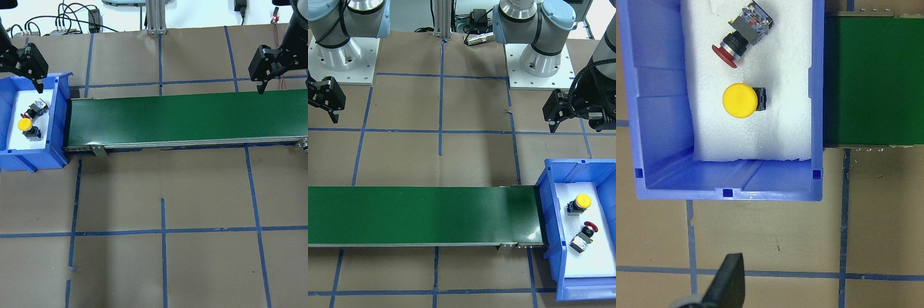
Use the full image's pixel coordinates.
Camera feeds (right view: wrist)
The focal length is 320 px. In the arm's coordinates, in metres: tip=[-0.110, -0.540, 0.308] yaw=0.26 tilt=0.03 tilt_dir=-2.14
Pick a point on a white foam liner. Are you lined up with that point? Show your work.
White foam liner: pixel (791, 128)
Going straight down, the gripper lands at: (827, 156)
Offset right in the picture ≈ -0.049 m
Offset up in the picture ≈ 0.046 m
Picture right, in the arm's axes = (cos(yaw), sin(yaw)) = (cos(0.26), sin(0.26)) = (0.966, 0.257)
Picture up, in the arm's axes = (-sin(yaw), cos(yaw)) = (-0.257, 0.966)
Move = offset right × picture right + offset up × picture up = -0.049 × (0.966, 0.257) + 0.046 × (-0.257, 0.966) = (-0.059, 0.032) m
Goal = tip + move = (-0.110, -0.540) + (-0.059, 0.032) = (-0.169, -0.508) m
Distance to move = √((-0.059)² + 0.032²) = 0.067 m
Lined up (within 0.02 m)? 0.067 ≥ 0.02, so no
